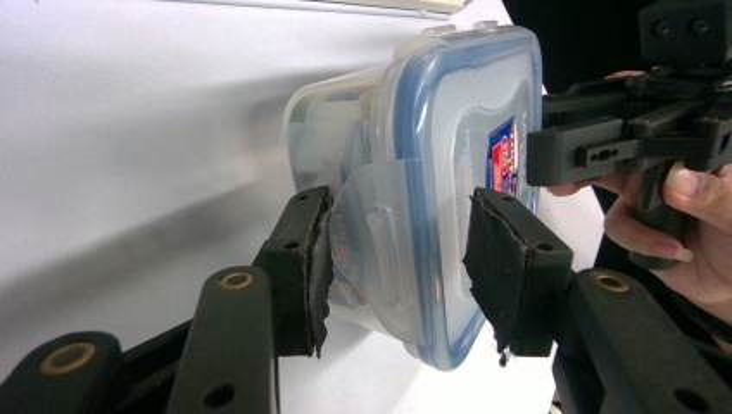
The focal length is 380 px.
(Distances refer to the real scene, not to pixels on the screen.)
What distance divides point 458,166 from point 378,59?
136 mm

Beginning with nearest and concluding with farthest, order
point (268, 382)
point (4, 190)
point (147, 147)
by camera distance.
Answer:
point (268, 382) < point (4, 190) < point (147, 147)

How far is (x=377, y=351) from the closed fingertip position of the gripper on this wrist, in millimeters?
61

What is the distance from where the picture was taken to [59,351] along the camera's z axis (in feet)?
0.17

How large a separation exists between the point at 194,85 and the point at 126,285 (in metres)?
0.07

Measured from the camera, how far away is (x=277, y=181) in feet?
0.46

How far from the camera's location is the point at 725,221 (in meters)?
0.18

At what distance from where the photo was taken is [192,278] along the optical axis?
11.0cm

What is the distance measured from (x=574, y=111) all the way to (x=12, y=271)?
0.24 metres

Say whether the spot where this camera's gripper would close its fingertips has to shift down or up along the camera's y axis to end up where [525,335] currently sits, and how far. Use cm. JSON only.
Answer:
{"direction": "down", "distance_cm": 1.9}

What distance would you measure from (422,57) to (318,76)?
10.1 cm

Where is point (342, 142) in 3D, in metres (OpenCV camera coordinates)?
(-0.006, -0.018, 0.102)

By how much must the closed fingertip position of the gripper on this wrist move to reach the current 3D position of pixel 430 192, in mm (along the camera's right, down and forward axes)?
(6, -11, -24)

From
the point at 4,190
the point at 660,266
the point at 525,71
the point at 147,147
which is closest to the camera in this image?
the point at 4,190

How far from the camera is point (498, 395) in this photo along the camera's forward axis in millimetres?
192

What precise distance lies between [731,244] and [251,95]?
252 mm

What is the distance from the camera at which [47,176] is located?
0.09m

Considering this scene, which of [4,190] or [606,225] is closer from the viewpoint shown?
[4,190]

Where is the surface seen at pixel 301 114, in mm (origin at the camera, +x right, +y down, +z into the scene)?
(-20, -28, 114)

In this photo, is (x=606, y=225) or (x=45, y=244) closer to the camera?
(x=45, y=244)

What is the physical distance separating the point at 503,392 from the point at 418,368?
6.7 centimetres

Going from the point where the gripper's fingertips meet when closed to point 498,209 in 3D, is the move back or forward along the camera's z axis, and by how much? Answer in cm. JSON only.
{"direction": "back", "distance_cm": 2.3}

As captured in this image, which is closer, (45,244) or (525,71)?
(45,244)

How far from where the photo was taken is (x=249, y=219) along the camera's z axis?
0.423 feet

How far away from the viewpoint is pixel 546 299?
74mm

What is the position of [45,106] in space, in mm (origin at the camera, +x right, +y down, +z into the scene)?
(-85, -27, 99)

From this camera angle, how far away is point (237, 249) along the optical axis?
4.82 inches
